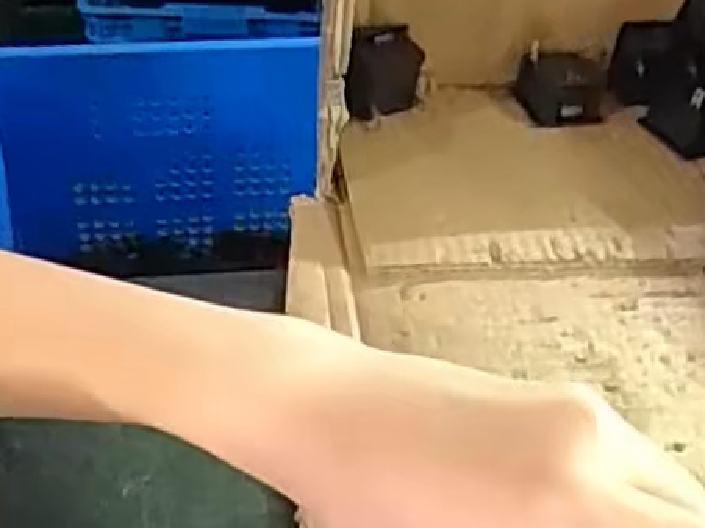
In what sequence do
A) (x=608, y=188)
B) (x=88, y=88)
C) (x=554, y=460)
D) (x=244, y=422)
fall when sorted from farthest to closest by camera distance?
(x=88, y=88) → (x=608, y=188) → (x=244, y=422) → (x=554, y=460)

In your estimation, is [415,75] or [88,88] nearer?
[415,75]

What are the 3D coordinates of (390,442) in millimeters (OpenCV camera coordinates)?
(9, 43, 240)

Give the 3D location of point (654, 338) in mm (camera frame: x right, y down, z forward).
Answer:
(130, 32, 437)

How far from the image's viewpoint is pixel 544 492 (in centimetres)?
22.2

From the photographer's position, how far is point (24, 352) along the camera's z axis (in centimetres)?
29.5

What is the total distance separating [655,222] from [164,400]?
0.296 meters

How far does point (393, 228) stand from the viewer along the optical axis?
0.467m

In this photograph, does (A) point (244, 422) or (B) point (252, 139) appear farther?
(B) point (252, 139)

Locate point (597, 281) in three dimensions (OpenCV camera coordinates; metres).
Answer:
(0.111, 0.008, 0.457)

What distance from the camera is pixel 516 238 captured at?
46.8 centimetres

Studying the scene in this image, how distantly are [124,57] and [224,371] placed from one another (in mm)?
626

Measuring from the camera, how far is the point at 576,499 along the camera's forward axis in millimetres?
220

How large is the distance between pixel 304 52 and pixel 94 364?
24.07 inches

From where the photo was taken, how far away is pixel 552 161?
519mm

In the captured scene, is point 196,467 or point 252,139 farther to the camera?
point 252,139

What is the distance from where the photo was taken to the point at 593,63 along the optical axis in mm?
581

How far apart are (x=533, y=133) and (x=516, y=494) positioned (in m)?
0.346

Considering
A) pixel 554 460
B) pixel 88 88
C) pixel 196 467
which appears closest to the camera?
pixel 554 460

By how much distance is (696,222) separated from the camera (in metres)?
0.491

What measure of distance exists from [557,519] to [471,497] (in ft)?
0.064

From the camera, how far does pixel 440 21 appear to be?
22.08 inches

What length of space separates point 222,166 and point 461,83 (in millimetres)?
358
